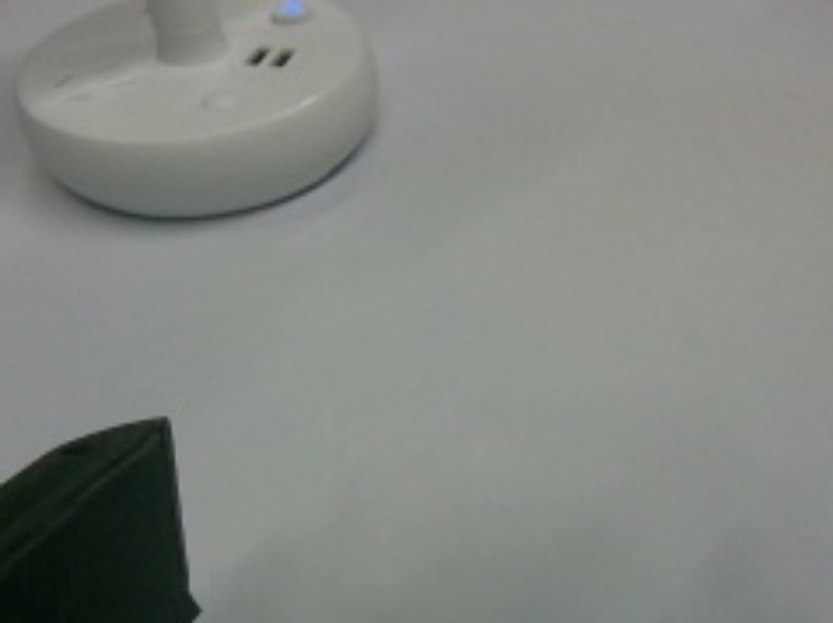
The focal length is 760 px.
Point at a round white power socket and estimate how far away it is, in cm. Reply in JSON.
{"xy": [197, 99], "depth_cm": 23.8}
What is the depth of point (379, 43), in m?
0.328
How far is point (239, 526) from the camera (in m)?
0.174
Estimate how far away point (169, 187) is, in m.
0.230
